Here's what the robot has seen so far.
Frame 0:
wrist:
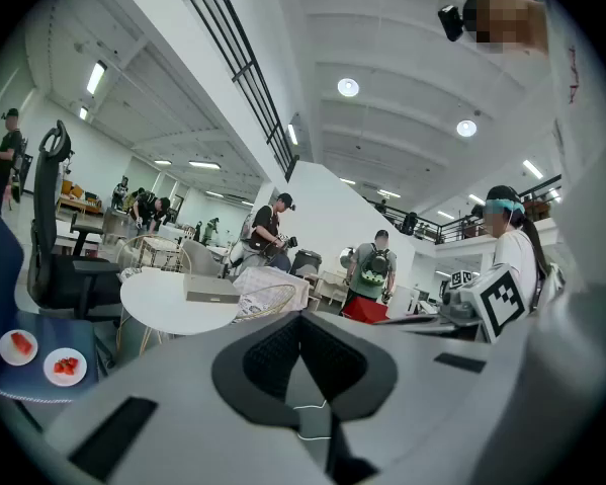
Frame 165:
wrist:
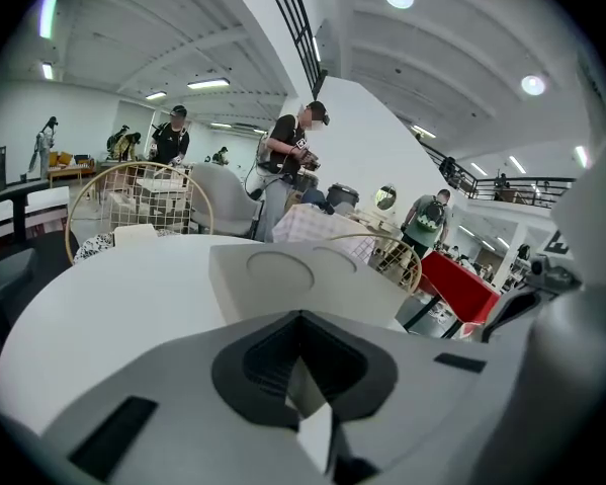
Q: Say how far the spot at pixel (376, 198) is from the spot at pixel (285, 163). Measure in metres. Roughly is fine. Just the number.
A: 2.6
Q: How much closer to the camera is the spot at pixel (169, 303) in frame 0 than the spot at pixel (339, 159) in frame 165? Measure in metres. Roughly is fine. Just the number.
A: 2.6
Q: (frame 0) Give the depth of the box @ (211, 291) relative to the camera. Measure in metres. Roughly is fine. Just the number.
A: 0.6
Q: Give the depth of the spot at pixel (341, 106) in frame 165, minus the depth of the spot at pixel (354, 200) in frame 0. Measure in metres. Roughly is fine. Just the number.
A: -1.3
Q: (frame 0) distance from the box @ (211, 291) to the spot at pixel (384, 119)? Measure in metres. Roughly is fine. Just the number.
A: 6.3
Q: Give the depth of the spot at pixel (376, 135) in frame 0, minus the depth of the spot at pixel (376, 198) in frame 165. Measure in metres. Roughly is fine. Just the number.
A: 1.6
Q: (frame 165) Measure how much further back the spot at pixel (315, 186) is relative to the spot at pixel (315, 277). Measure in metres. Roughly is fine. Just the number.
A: 2.8
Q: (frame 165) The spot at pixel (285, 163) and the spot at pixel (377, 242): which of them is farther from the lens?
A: spot at pixel (377, 242)
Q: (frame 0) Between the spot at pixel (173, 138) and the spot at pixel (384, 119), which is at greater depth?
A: spot at pixel (384, 119)
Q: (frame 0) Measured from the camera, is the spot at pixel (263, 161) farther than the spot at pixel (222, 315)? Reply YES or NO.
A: YES
